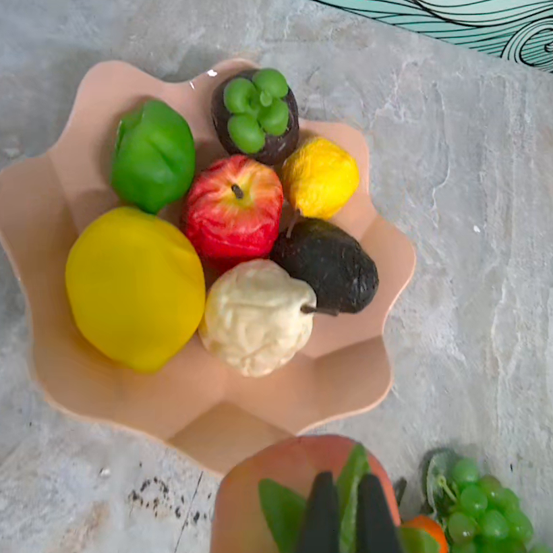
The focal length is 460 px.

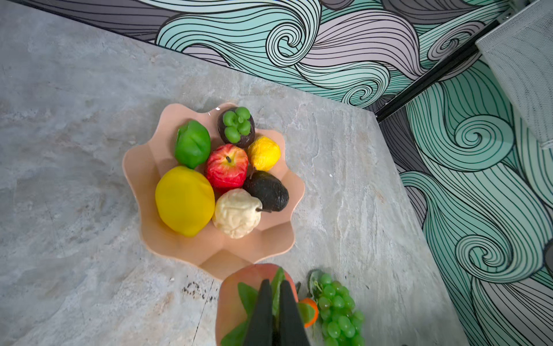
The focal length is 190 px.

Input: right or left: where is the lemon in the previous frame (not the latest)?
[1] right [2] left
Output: [2] left
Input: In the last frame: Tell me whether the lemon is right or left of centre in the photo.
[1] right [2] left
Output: [2] left
